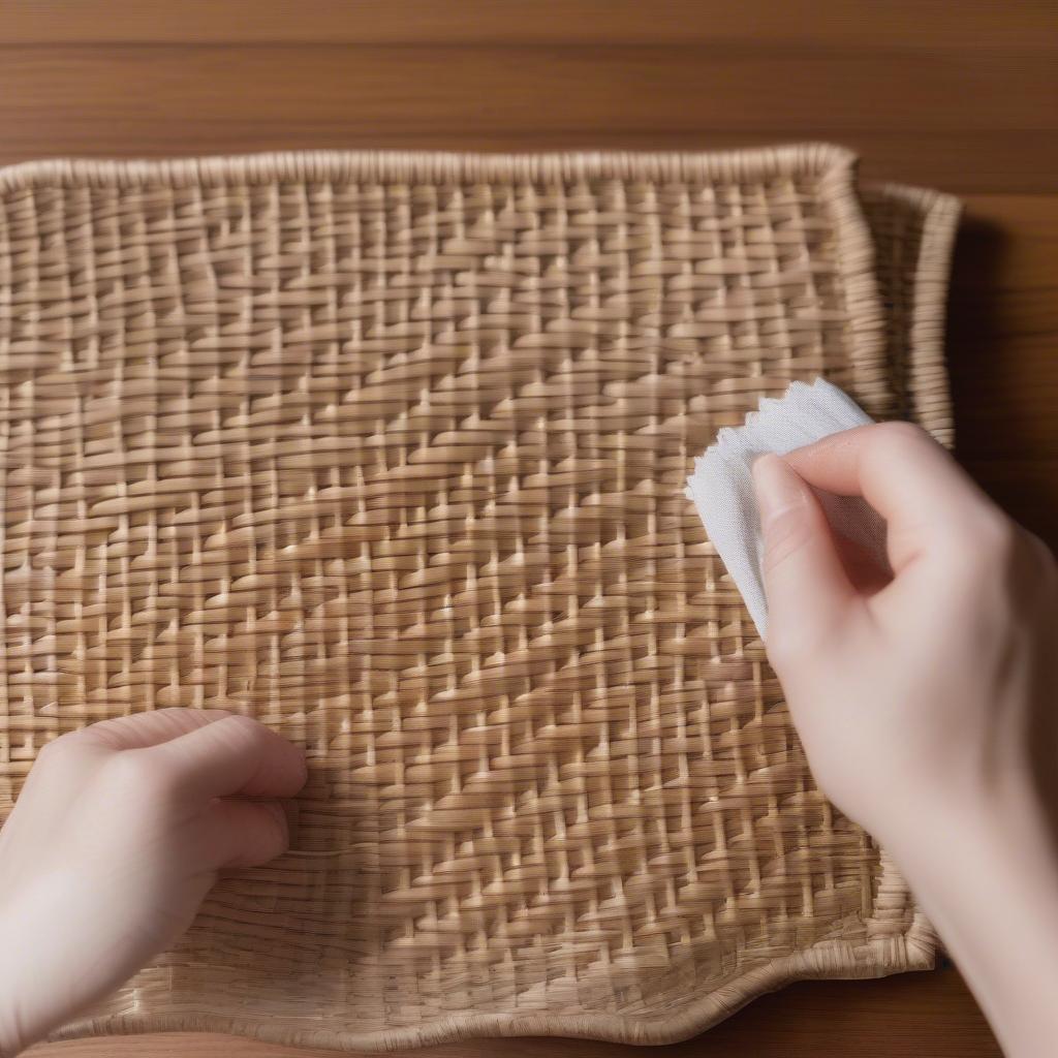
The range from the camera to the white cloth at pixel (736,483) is 50 centimeters.
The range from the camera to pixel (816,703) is 44 centimeters.
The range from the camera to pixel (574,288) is 53 centimeters.
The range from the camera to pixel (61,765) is 48 centimeters.
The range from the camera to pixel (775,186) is 53 centimeters.
